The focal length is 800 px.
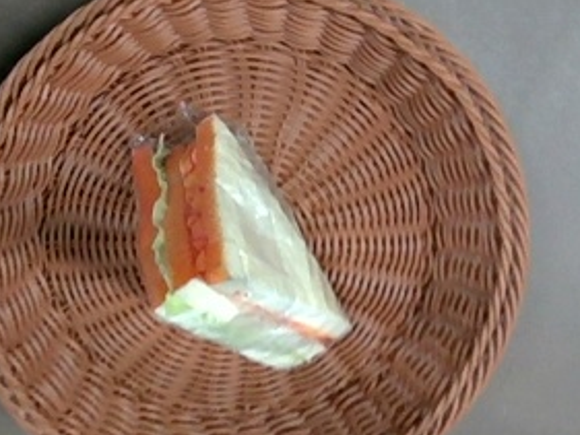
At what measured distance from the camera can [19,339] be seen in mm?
415

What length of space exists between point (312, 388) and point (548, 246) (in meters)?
0.162

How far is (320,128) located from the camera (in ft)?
1.409

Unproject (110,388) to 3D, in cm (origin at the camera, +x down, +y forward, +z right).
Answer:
(9.7, 45.1, -10.2)

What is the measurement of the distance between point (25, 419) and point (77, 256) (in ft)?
0.293

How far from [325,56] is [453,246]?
12.5cm

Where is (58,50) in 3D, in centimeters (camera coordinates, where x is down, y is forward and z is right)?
(-7.8, 36.8, -10.8)

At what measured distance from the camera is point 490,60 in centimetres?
45.1

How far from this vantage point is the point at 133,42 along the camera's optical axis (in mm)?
396

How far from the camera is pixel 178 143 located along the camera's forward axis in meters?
0.413

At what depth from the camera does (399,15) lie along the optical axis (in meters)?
0.383

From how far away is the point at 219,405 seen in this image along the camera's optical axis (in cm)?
46.6

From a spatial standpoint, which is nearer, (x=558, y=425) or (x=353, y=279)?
(x=353, y=279)

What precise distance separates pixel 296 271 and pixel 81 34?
15.1cm

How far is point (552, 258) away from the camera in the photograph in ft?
1.589

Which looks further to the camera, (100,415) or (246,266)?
(100,415)

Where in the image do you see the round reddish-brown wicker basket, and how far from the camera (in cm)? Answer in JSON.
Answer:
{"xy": [405, 168], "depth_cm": 44.5}

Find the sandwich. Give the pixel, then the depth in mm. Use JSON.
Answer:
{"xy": [230, 240], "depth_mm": 335}
